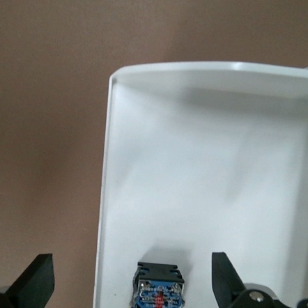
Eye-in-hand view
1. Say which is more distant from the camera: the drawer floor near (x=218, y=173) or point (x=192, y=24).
point (x=192, y=24)
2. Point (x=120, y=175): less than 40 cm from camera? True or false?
true
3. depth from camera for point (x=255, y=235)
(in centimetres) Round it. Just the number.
22
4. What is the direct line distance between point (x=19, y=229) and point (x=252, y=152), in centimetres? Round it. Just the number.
30
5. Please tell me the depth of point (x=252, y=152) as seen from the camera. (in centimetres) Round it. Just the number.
21
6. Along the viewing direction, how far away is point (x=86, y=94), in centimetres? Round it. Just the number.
34
